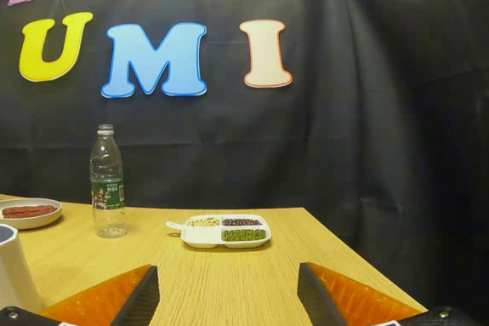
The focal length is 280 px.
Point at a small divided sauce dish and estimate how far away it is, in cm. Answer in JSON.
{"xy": [204, 236], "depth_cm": 42.2}
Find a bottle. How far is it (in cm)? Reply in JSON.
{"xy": [106, 163], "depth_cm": 44.8}
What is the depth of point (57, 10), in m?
0.801
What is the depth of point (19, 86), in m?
0.783
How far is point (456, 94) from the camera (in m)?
0.493
